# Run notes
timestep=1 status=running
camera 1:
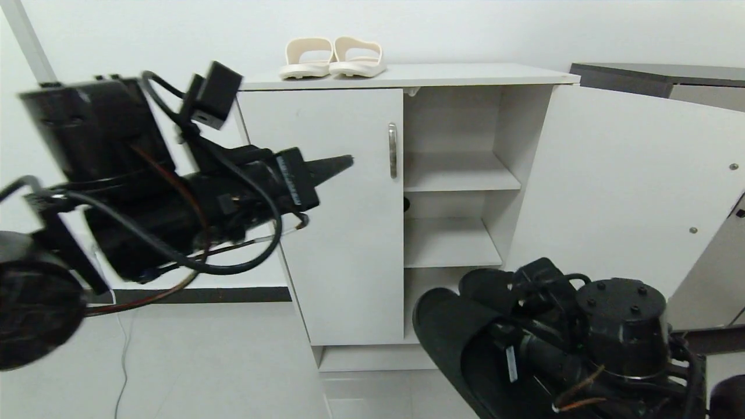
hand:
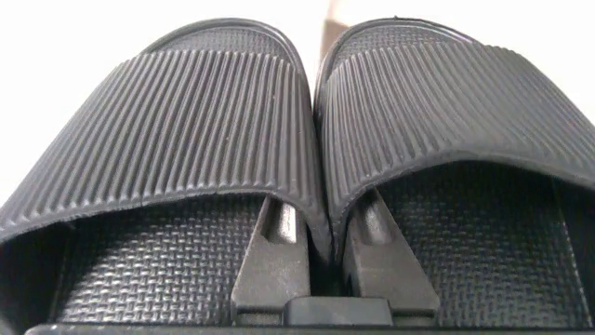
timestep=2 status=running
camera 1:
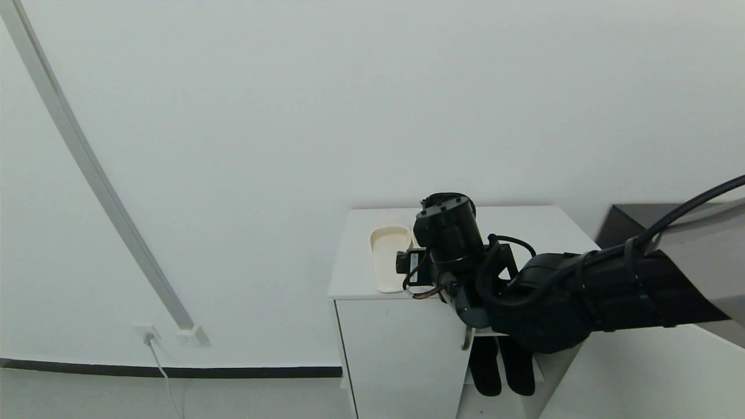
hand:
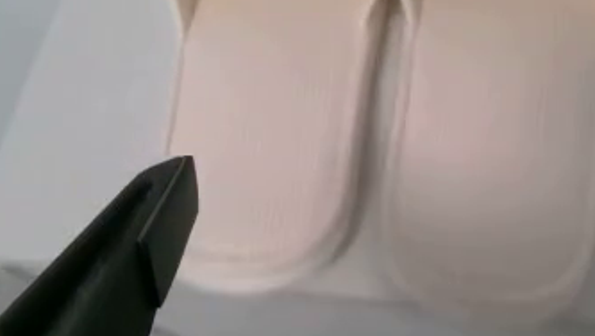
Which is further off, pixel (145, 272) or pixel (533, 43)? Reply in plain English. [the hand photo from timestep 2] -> Comparing pixel (533, 43) and pixel (145, 272), the more distant object is pixel (533, 43).
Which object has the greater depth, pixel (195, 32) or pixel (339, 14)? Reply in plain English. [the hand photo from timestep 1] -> Between pixel (195, 32) and pixel (339, 14), the greater distance from the camera belongs to pixel (339, 14).
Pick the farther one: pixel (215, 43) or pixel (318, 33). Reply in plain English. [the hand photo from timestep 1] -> Out of pixel (215, 43) and pixel (318, 33), the one further from the camera is pixel (318, 33).
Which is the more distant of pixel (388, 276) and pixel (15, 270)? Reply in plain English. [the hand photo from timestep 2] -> Between pixel (388, 276) and pixel (15, 270), the more distant from the lens is pixel (15, 270).
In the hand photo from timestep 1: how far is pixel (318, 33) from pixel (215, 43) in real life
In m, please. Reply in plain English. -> Going straight from pixel (215, 43) to pixel (318, 33) covers 0.335 m.
